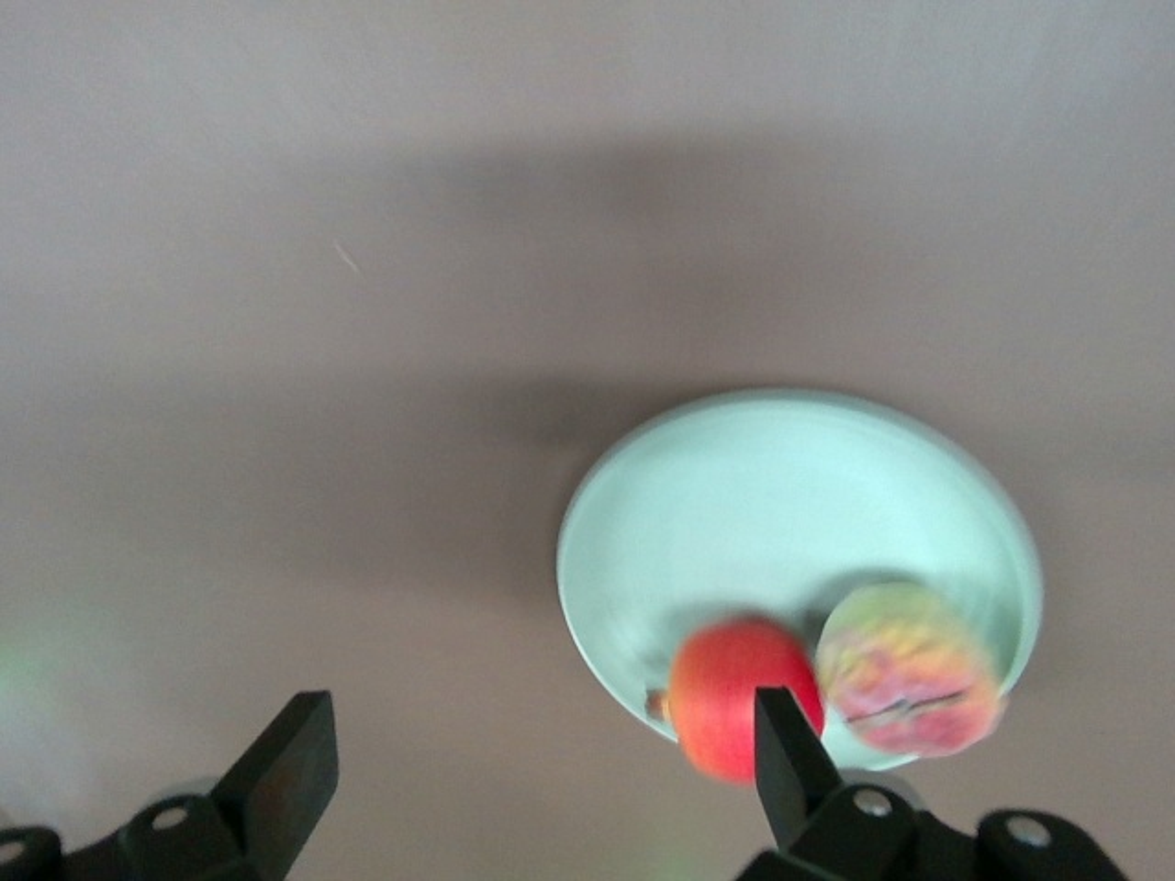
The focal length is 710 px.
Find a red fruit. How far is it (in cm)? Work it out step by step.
Position in the image: (727, 659)
Edge pixels: (675, 727), (812, 670)
Size in pixels = √((812 − 675)² + (727 − 670)²) = 148 px
Actual size ≈ 7.5 cm
Distance = focal length × actual size ÷ size in pixels = 710 × 7.5 ÷ 148 = 36.0 cm
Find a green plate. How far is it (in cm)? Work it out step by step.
Position in the image: (764, 503)
Edge pixels: (558, 587), (1022, 520)
Size in pixels = √((1022 − 558)² + (587 − 520)²) = 469 px
Actual size ≈ 23.0 cm
Distance = focal length × actual size ÷ size in pixels = 710 × 23.0 ÷ 469 = 34.8 cm
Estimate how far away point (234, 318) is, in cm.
39.7
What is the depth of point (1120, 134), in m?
0.257
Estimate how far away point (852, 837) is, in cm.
9.6
